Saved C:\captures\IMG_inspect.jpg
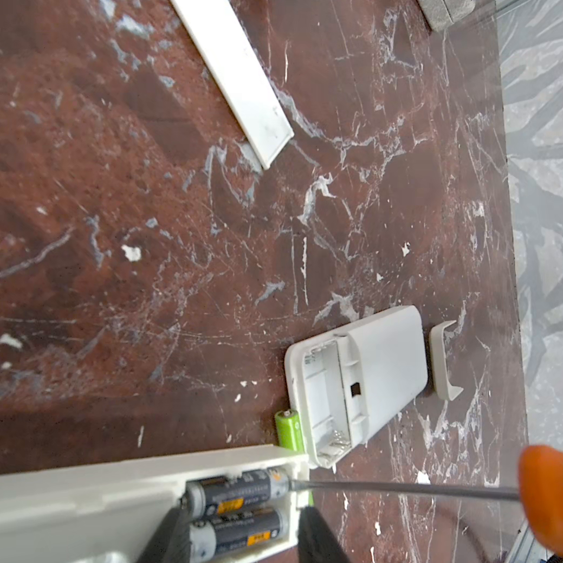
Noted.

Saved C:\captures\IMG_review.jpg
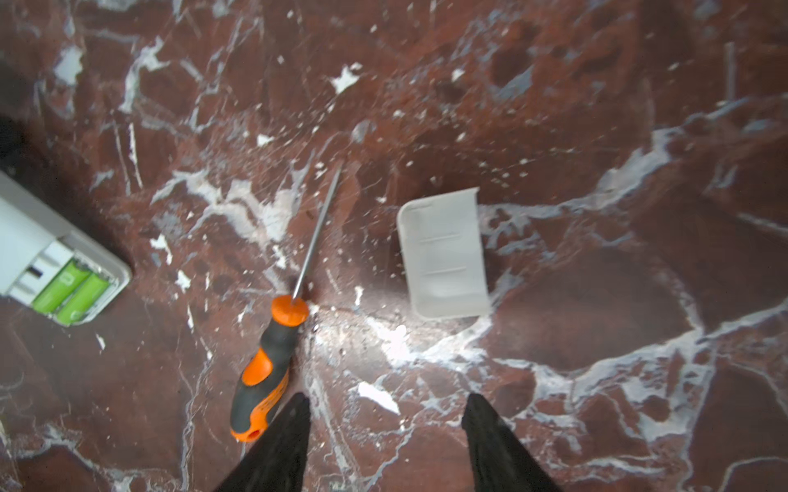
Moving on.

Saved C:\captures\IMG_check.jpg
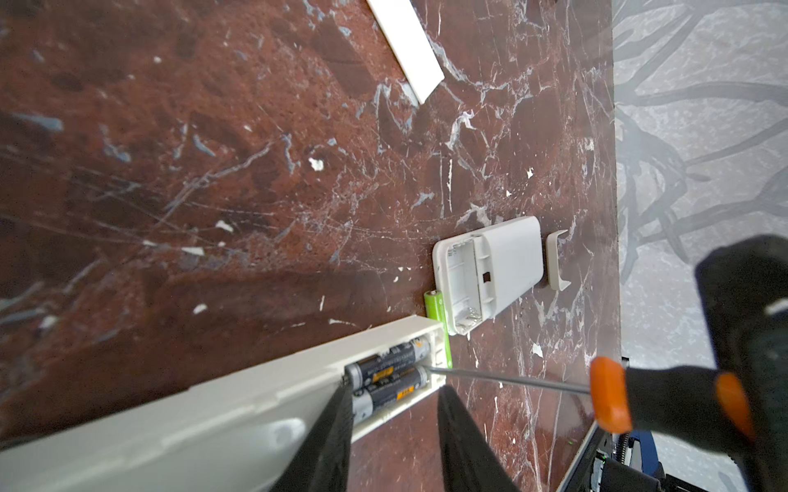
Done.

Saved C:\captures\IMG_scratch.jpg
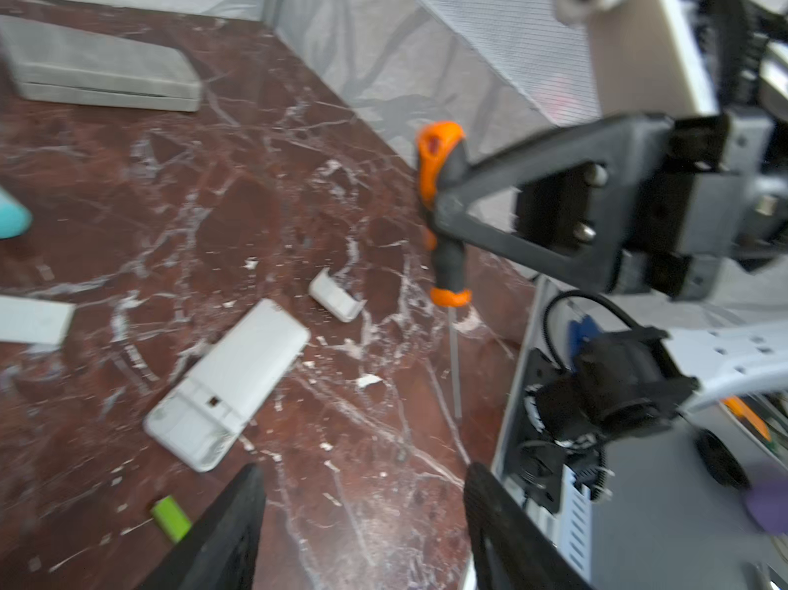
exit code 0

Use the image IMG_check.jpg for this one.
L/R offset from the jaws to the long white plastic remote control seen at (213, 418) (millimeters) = left by 48
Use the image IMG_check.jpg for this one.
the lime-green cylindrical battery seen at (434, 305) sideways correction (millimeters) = right by 25
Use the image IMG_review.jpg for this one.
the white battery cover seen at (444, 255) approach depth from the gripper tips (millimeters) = 57
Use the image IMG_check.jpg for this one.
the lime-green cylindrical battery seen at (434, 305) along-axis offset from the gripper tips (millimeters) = 62
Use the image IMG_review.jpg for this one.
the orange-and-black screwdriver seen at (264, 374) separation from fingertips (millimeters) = 80
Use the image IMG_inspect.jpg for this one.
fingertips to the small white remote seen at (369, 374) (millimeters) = 113
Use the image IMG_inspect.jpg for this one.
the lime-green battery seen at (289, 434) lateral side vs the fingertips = right
